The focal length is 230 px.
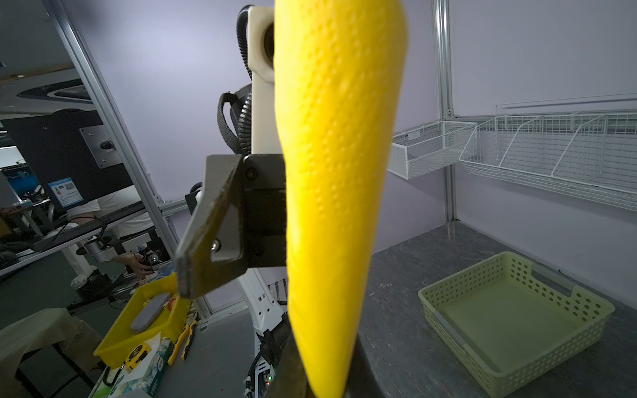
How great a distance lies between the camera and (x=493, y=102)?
2.214 ft

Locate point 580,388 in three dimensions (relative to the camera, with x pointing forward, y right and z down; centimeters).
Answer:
(41.1, 46.8, 31.7)

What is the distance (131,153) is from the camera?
0.619 m

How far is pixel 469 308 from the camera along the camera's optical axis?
588mm

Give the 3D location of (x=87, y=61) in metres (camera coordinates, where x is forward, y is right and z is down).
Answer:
(0.540, -0.552, -0.308)

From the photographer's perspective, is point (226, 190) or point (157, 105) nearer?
point (226, 190)

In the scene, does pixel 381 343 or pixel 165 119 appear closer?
pixel 381 343

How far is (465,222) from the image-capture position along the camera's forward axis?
92.2cm

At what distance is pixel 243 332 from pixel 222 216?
2.396 feet

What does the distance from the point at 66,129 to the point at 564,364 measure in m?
1.269

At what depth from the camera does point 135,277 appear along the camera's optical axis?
111.3 centimetres

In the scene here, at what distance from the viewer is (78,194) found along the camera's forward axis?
0.642 m

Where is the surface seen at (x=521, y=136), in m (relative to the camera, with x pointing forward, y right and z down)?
(0.625, 0.569, -0.164)

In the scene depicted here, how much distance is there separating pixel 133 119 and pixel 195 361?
64.7 cm

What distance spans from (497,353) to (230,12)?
39.31 inches

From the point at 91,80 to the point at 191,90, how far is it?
214 millimetres

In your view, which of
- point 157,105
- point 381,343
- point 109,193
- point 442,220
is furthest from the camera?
point 442,220

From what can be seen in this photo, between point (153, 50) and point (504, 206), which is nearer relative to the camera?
point (153, 50)

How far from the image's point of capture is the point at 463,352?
45.7 cm

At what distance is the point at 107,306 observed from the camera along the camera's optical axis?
40.52 inches

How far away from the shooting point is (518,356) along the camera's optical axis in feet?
1.546

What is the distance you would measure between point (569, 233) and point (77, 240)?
1.332 meters

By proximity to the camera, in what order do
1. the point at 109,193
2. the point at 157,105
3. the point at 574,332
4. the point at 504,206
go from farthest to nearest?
the point at 504,206 → the point at 109,193 → the point at 157,105 → the point at 574,332
